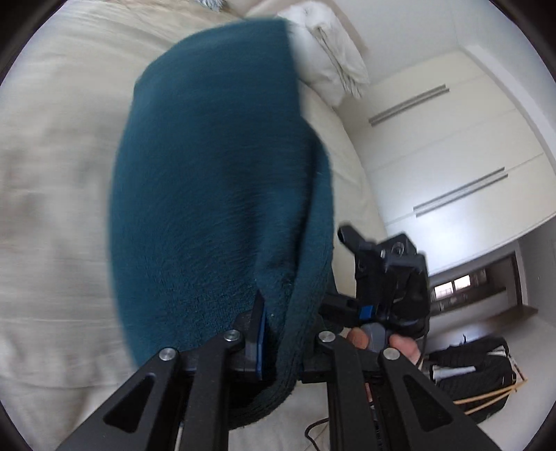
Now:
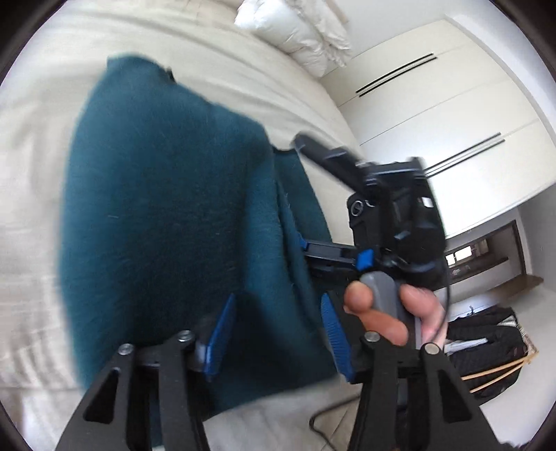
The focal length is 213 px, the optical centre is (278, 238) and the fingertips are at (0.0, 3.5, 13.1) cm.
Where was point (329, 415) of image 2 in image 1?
[317, 427]
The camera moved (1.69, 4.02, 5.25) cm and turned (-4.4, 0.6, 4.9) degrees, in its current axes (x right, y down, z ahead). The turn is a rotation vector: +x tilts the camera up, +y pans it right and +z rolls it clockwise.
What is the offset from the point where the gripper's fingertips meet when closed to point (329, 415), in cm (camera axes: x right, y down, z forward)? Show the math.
Match in image 1: (317, 427)
Lens distortion: too large to triangulate
Depth by eye: about 19.1 cm
Right of the camera: about 6.4 cm
Down from the camera: about 22.3 cm
Offset = (right, down, depth) - fingertips = (6.4, 22.3, 19.1) - (0.0, 3.5, 13.1) = (6.4, 18.8, 6.0) cm
Between the fingers? no
